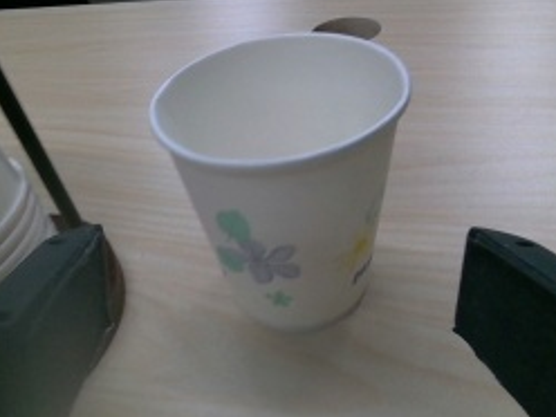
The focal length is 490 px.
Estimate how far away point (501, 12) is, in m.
0.334
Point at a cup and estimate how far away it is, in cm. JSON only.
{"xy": [285, 180], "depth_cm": 11.5}
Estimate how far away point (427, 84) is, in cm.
27.9
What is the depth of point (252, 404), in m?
0.154
